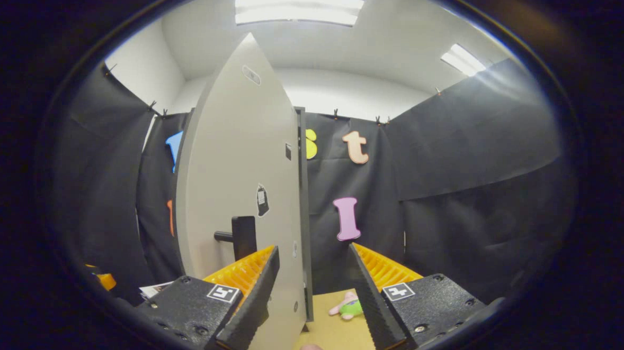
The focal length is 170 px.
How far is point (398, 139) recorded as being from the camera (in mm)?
1193

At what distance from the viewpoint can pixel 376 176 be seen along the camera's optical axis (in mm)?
1155

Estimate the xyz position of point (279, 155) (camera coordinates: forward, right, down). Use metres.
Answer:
(0.367, -0.071, -0.050)

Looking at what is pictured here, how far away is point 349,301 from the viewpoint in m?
0.586

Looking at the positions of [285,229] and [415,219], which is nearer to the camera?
[285,229]

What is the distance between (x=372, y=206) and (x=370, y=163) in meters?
0.359

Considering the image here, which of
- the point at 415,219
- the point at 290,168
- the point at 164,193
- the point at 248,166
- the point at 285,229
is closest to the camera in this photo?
the point at 248,166

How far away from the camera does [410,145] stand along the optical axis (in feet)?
3.531

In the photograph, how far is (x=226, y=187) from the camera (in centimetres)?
17.8

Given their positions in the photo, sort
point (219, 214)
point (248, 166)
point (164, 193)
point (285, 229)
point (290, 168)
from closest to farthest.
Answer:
1. point (219, 214)
2. point (248, 166)
3. point (285, 229)
4. point (290, 168)
5. point (164, 193)

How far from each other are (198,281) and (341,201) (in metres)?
1.033

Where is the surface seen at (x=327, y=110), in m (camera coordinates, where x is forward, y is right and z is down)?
(1.413, 0.135, -0.654)

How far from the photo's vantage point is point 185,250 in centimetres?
10.5

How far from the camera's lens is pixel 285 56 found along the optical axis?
166.6cm

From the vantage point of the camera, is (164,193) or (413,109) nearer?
(164,193)

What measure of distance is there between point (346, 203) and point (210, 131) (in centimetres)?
99.4

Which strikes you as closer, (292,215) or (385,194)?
(292,215)

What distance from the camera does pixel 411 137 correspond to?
1067 millimetres

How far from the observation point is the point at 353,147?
122.7 centimetres

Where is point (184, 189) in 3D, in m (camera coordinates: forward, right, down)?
(0.119, -0.112, 0.013)

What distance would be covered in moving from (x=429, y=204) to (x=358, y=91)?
4.915 feet

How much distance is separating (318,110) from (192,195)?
1.443m

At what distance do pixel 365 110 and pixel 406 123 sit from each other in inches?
19.33
